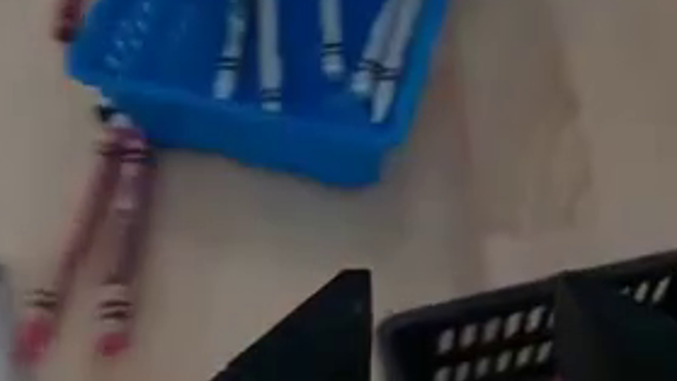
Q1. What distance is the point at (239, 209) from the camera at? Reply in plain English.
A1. The camera is separated from the point at (239, 209) by 0.297 meters.

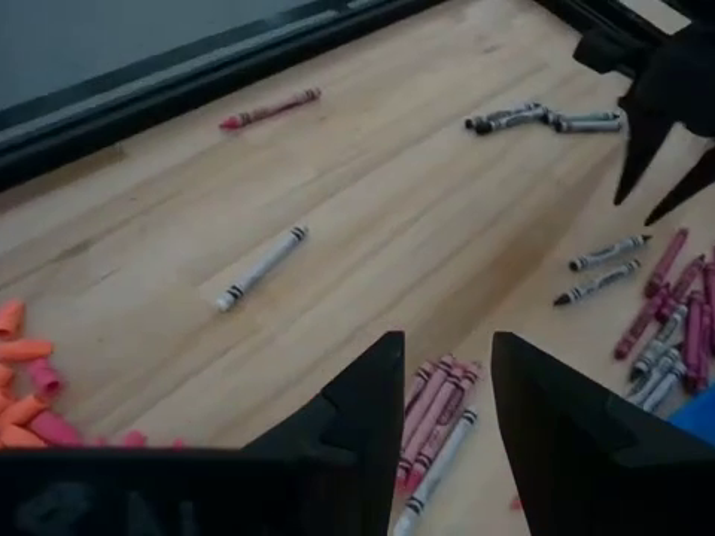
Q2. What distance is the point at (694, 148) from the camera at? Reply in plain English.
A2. The camera is separated from the point at (694, 148) by 0.466 meters.

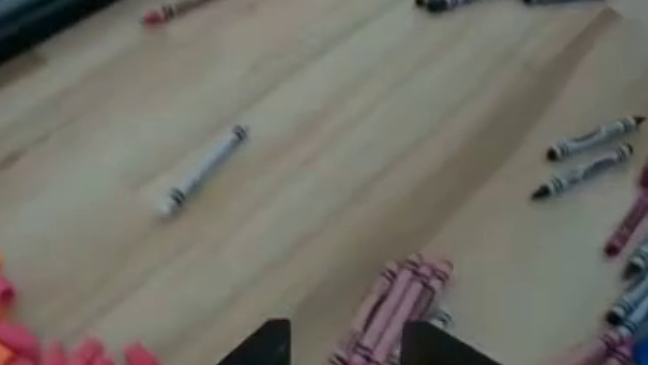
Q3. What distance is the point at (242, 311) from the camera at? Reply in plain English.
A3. The camera is separated from the point at (242, 311) by 0.326 meters.

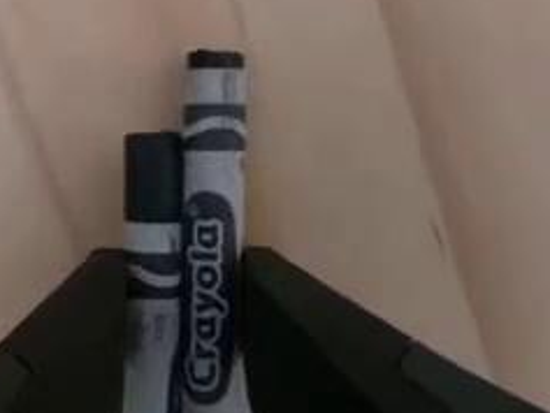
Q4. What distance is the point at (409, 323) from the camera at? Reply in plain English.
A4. The camera is separated from the point at (409, 323) by 0.116 meters.

